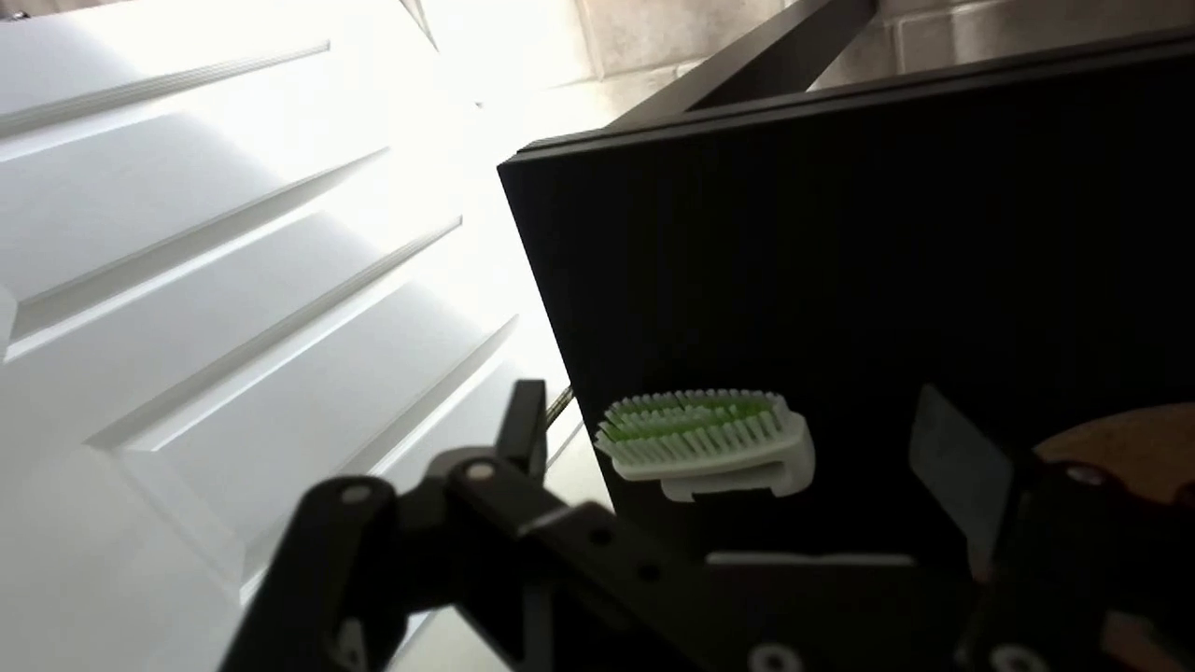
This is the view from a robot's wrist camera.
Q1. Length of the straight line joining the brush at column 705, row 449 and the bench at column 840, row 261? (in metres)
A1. about 0.109 m

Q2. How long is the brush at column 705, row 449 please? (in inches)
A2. about 4.0 in

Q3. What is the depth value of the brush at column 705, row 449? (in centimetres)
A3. about 32.8 cm

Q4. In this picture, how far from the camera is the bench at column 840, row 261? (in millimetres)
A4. about 278 mm

